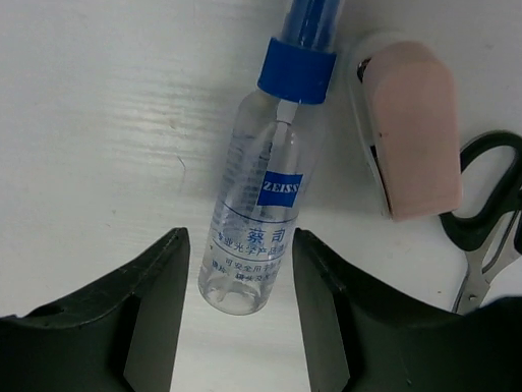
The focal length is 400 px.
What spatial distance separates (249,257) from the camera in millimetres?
153

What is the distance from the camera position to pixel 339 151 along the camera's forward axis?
0.526 ft

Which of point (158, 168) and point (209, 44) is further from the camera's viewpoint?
point (158, 168)

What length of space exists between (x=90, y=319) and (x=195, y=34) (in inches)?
4.34

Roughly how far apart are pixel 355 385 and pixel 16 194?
6.77 inches

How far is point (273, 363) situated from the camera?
0.22 meters

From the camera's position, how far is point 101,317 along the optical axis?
0.220ft

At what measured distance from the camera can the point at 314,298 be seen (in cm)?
10.6

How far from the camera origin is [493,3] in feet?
0.44

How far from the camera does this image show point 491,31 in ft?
0.45

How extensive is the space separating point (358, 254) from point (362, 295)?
102mm

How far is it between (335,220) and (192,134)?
0.07 metres

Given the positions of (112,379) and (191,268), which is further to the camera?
(191,268)

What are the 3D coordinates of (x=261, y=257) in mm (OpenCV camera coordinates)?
(0, 23, 153)

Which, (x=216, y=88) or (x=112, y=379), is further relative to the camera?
(x=216, y=88)

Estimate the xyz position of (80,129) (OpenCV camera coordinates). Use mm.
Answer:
(-75, -28, 161)

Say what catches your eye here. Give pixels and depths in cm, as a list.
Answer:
- scissors (507, 204): 16.2 cm
- desk (69, 91): 15.4 cm
- stapler (415, 142): 12.0 cm
- spray bottle (262, 194): 14.1 cm

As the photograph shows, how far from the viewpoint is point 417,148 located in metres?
0.12
